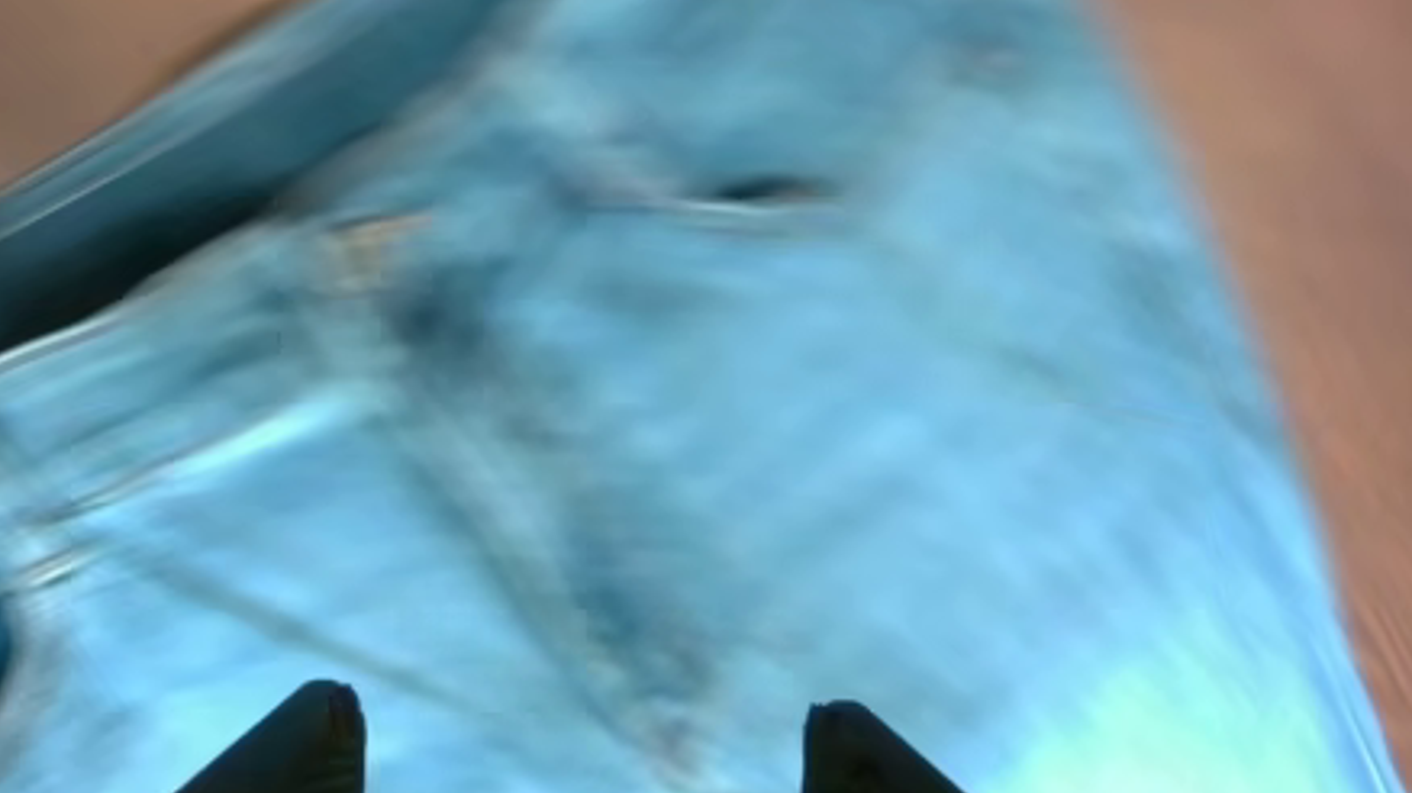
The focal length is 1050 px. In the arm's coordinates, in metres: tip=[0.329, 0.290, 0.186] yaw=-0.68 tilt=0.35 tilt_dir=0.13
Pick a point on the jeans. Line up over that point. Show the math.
Jeans: at (598, 369)
Where the gripper would land: (407, 347)
Offset right in the image ~ 0.053 m
Offset up in the image ~ -0.008 m
Image right, in the arm's axes = (cos(yaw), sin(yaw)) = (cos(-0.68), sin(-0.68)) = (0.778, -0.629)
Image up, in the arm's axes = (-sin(yaw), cos(yaw)) = (0.629, 0.778)
Move = offset right * image right + offset up * image up = 0.053 * (0.778, -0.629) + (-0.008) * (0.629, 0.778) = (0.036, -0.040) m
New position = tip + move = (0.329, 0.290) + (0.036, -0.040) = (0.365, 0.250) m
Distance to move = sqrt(0.036**2 + (-0.040)**2) = 0.054 m
Lined up to begin with (within 0.02 m)? 0.054 >= 0.02, so no
